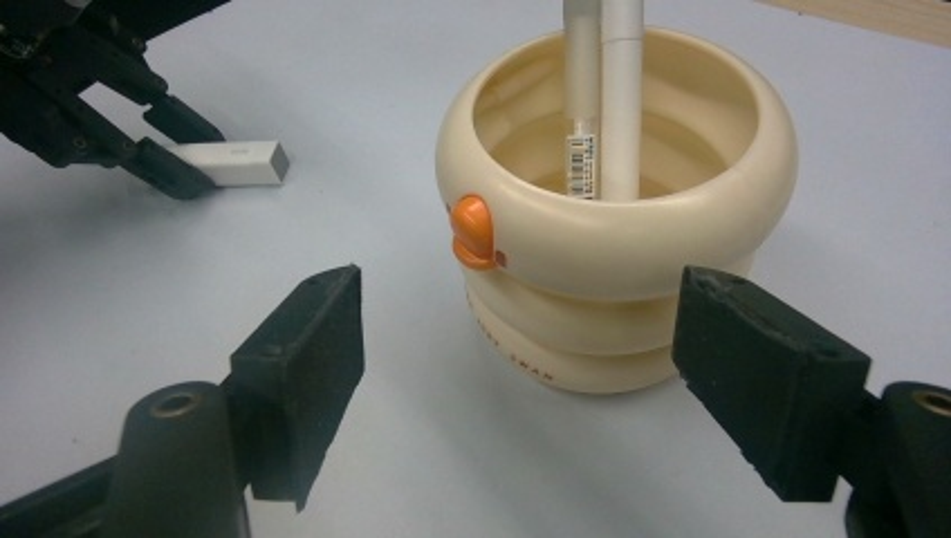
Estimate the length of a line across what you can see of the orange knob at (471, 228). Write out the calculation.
True size ≈ 2.1 cm
Edge pixels: (468, 196), (475, 269)
Apparent size = √((475 − 468)² + (269 − 196)²) = 73 px
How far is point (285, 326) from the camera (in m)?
0.074
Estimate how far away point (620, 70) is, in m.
0.150
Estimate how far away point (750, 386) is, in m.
0.075
